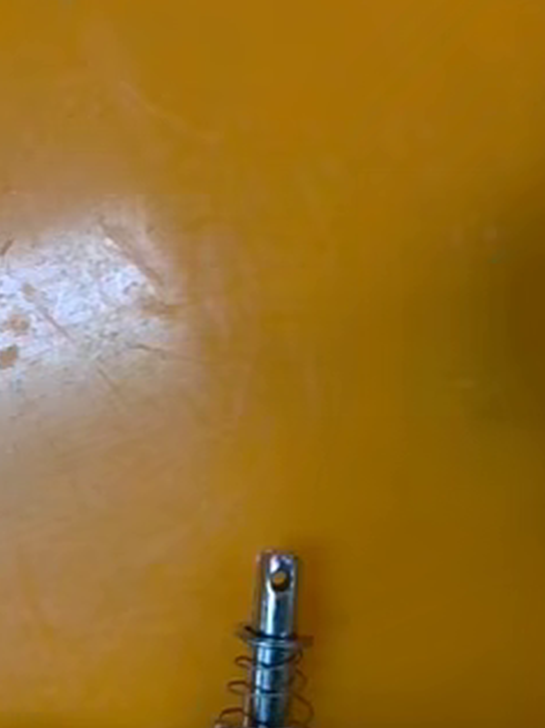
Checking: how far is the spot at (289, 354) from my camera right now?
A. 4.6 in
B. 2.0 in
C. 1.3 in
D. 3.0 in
A
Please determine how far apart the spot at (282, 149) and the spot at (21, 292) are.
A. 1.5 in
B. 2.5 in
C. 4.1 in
A
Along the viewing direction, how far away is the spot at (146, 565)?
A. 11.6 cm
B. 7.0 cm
A
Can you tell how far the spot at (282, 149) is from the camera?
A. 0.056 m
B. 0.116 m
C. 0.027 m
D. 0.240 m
B
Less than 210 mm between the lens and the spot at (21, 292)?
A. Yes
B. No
A
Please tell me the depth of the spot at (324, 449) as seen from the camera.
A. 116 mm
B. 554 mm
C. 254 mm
A
